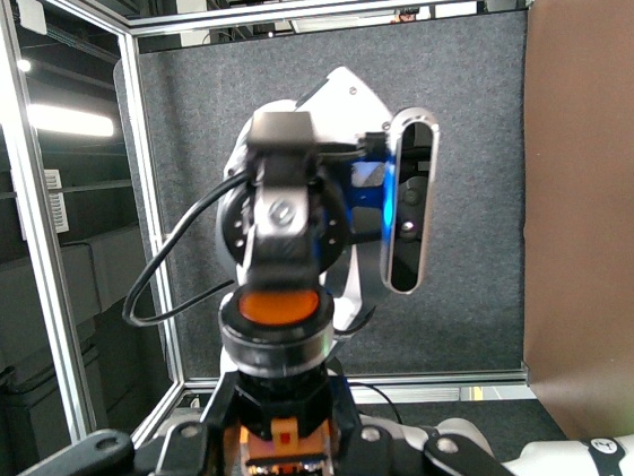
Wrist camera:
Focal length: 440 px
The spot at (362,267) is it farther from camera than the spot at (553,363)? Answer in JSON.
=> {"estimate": false}
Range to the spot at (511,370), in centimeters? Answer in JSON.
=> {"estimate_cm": 144.9}
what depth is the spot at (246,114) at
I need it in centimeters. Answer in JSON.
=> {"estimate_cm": 142.3}
